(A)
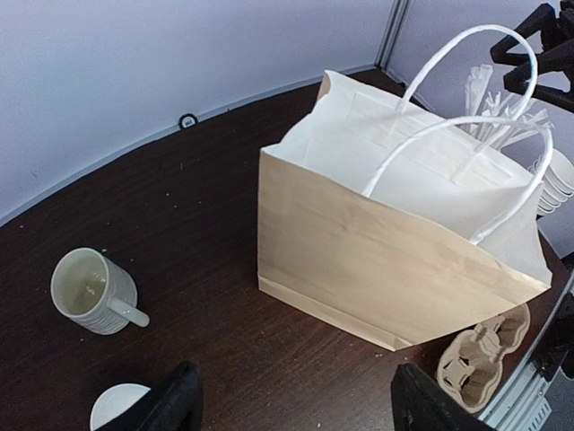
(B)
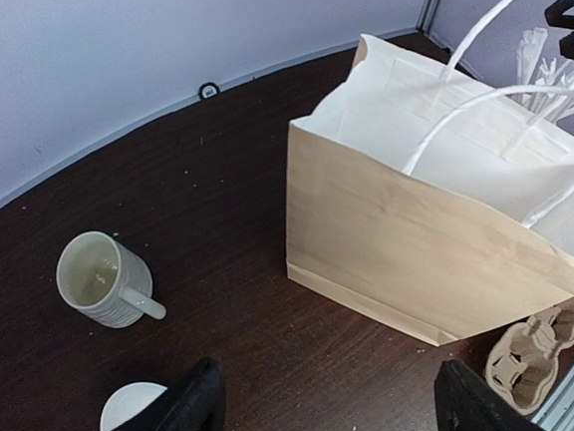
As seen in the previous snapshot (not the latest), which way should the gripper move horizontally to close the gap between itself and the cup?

Left

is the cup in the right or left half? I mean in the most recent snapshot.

Left

